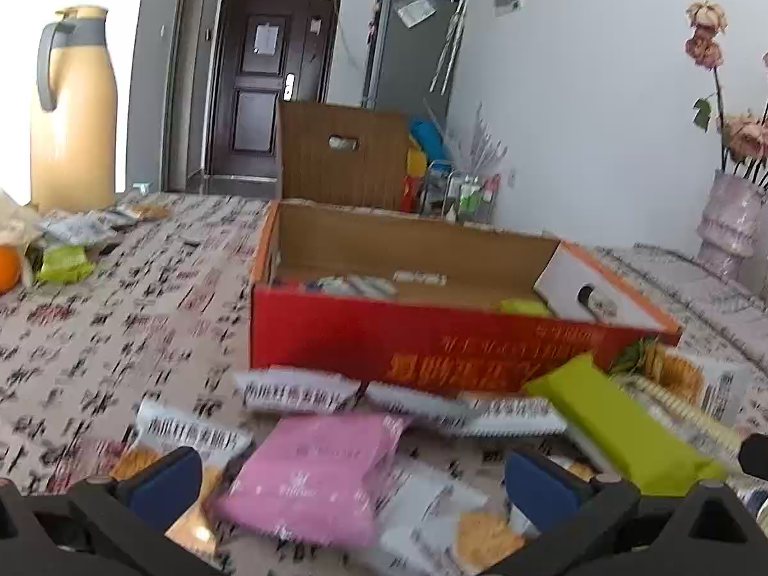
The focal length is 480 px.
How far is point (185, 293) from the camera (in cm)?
40.7
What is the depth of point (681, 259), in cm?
81.3
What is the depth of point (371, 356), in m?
0.295
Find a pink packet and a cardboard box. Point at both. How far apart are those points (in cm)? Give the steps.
Pink packet: pixel (313, 483), depth ≈ 19.8 cm
Cardboard box: pixel (441, 336), depth ≈ 29.1 cm
Offset in the image plane ≈ 9.4 cm
Depth offset = 29.1 - 19.8 = 9.3 cm
Total distance = √(offset in the image plane² + depth offset²) = √(9.4² + 9.3²) = 13.2 cm
